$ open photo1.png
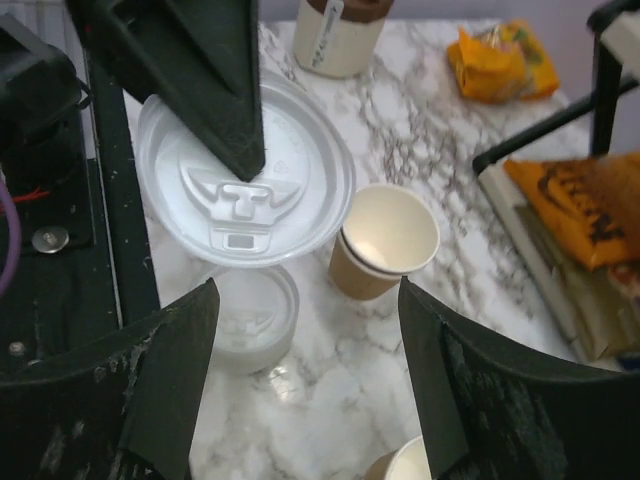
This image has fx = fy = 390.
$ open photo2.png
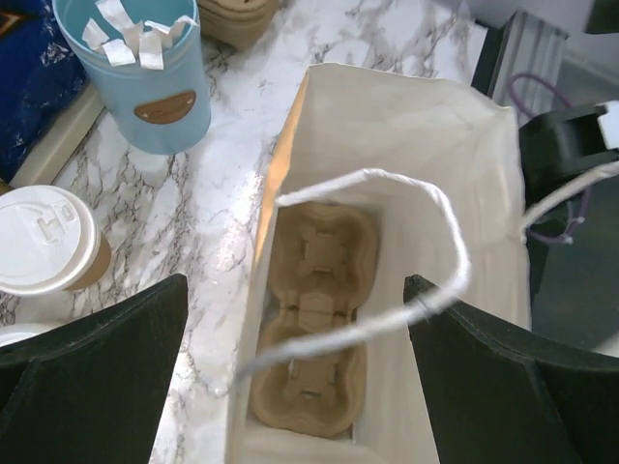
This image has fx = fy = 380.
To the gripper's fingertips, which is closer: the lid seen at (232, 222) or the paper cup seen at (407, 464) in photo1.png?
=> lid
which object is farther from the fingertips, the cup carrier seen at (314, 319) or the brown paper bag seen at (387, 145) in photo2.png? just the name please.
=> cup carrier
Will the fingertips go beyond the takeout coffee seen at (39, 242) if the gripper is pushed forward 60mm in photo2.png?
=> No.
